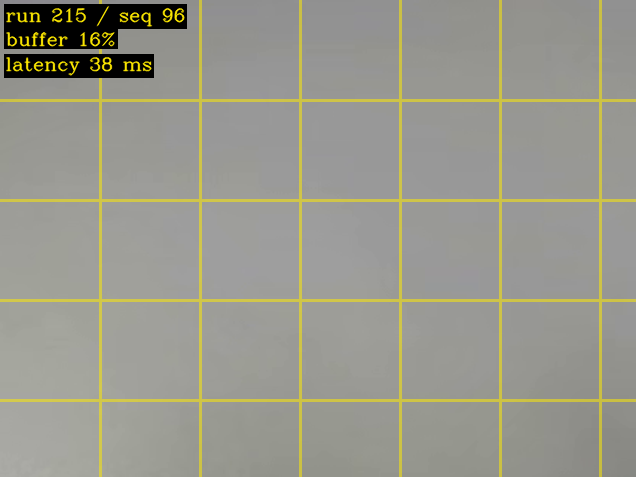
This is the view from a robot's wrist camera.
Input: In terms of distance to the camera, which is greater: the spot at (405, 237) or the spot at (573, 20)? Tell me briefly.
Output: The spot at (573, 20), I'd say.
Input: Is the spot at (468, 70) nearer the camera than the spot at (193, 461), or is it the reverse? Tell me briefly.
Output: I'd say the spot at (193, 461).
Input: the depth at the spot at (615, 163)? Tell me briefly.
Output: 35.1 centimetres or so.
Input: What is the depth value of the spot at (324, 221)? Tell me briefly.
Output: Somewhere near 32.8 centimetres.
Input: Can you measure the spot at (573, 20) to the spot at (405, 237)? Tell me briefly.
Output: They're about 16.5 centimetres apart.
